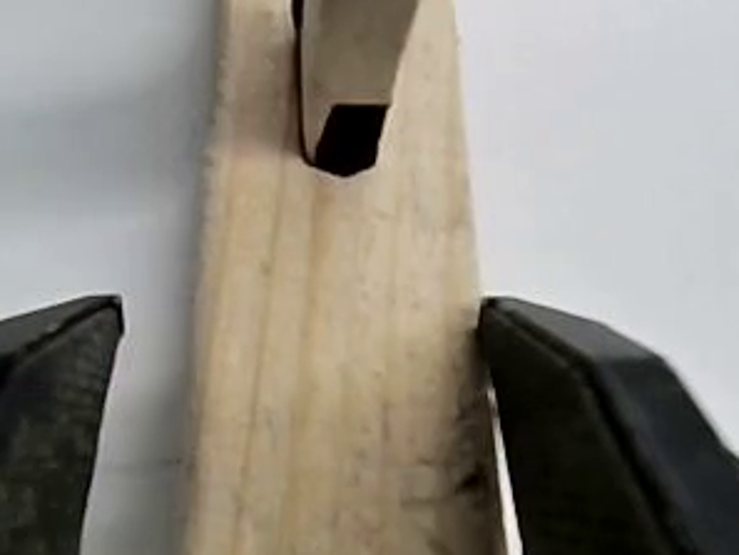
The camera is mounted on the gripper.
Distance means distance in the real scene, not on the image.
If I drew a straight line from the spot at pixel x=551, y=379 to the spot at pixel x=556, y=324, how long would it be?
0.8 centimeters
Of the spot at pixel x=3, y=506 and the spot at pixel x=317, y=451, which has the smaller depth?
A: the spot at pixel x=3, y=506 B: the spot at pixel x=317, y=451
A
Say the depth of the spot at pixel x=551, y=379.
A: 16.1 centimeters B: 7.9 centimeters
B
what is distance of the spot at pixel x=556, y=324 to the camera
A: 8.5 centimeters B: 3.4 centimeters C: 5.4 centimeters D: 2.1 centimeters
A
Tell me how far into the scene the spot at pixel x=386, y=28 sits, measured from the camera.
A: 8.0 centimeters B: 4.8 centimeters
A
